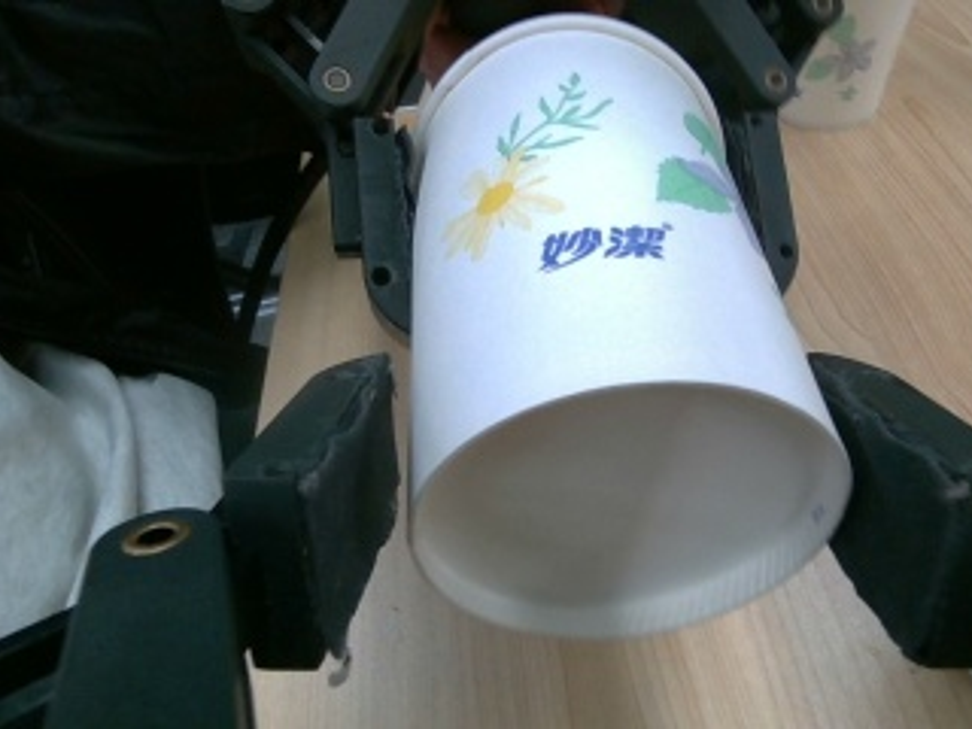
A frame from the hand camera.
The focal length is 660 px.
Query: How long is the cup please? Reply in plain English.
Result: Physically, the cup is about 0.088 metres in length.
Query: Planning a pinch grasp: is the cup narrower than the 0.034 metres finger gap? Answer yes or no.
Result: No.
